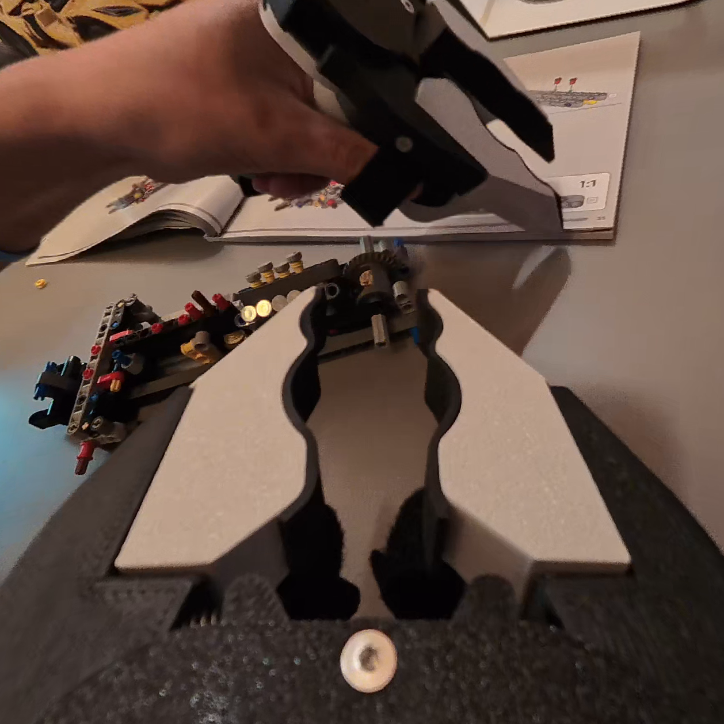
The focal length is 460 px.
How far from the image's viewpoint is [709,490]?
0.477 ft

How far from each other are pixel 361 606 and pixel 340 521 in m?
0.031

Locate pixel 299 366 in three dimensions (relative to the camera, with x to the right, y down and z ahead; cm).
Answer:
(-1.3, 0.1, 10.1)

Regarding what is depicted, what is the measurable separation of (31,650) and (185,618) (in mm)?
17

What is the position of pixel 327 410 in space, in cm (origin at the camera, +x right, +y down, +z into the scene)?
(-1.5, 2.2, 21.8)

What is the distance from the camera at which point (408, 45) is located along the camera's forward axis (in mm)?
155

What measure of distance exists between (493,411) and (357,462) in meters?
0.118

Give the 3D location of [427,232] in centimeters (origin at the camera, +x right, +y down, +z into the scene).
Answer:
(3.7, -7.3, 25.5)

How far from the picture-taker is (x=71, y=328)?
0.344 m

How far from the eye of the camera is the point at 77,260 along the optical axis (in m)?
0.404

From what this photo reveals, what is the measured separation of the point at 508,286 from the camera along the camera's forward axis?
220mm

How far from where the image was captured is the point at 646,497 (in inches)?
2.79

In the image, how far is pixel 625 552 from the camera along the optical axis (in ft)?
0.210

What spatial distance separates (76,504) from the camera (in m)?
0.074

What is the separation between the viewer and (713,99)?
0.240m

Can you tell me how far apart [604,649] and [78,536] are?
7.1cm
